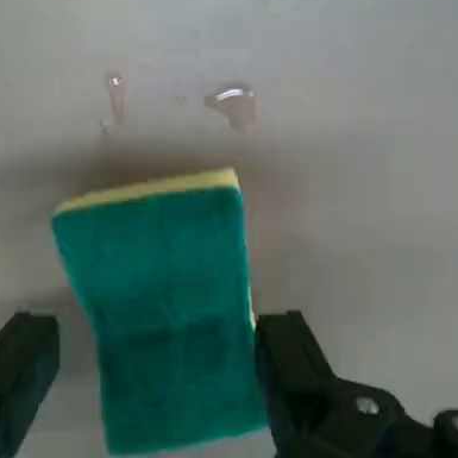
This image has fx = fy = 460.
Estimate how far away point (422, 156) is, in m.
0.187
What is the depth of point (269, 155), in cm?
18.6
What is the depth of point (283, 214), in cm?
19.2
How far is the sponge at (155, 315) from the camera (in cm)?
16.4
